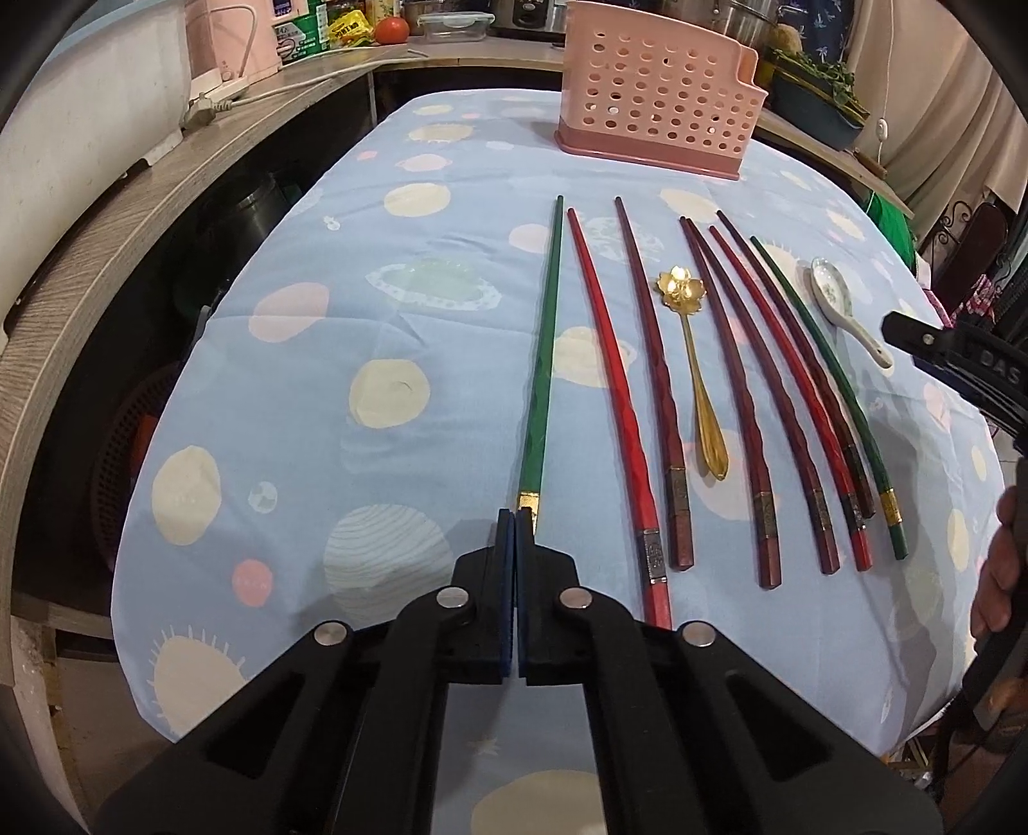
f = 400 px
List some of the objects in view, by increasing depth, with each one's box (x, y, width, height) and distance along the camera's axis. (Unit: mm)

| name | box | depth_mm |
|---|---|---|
| red chopstick | [567, 209, 105, 420] | 121 |
| red chopstick | [614, 197, 81, 373] | 134 |
| red chopstick | [680, 217, 102, 372] | 134 |
| gold flower spoon | [656, 267, 73, 213] | 191 |
| white ceramic spoon | [809, 258, 85, 111] | 215 |

